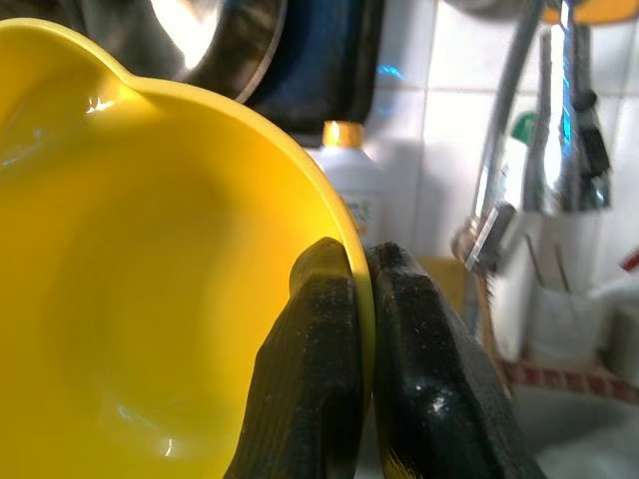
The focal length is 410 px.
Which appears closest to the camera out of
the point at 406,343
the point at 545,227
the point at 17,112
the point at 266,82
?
the point at 406,343

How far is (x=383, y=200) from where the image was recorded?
16.00 inches

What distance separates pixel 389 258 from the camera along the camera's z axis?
81 millimetres

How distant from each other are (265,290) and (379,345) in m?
0.065

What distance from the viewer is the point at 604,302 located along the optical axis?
39.5 cm

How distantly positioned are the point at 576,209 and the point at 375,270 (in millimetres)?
224

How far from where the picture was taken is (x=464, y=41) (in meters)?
0.433

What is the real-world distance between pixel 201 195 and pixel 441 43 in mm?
404

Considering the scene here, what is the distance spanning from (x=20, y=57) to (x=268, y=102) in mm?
347

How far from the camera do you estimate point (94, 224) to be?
0.456ft

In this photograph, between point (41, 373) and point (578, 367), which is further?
point (578, 367)

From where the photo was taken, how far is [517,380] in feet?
1.292

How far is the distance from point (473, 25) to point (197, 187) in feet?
1.377

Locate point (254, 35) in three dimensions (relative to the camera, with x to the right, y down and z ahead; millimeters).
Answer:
(-65, -195, 395)

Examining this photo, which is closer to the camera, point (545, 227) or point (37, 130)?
point (37, 130)

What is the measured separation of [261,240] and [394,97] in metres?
0.380

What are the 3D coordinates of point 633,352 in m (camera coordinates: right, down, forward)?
(0.300, 0.115, 0.383)

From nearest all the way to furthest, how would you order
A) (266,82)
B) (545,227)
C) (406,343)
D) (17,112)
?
(406,343) < (17,112) < (545,227) < (266,82)

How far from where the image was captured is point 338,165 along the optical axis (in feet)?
1.253

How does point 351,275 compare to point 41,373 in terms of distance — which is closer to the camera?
point 351,275

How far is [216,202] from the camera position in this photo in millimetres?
127

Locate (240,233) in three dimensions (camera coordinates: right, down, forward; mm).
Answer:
(-26, 0, 129)

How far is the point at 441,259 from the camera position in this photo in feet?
1.454
